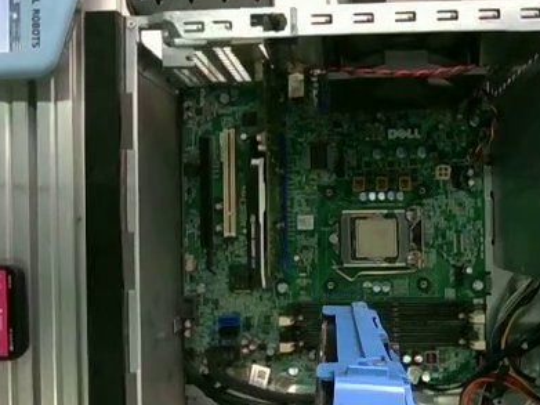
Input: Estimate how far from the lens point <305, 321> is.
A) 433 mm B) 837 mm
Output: A) 433 mm
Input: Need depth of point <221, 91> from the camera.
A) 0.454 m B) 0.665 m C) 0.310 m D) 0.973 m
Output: A) 0.454 m
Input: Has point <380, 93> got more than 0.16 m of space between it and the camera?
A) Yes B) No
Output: A) Yes
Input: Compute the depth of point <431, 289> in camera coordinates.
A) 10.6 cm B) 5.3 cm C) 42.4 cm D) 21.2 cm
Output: C) 42.4 cm
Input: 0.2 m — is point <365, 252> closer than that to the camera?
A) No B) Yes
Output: A) No
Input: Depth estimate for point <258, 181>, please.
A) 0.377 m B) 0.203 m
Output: A) 0.377 m
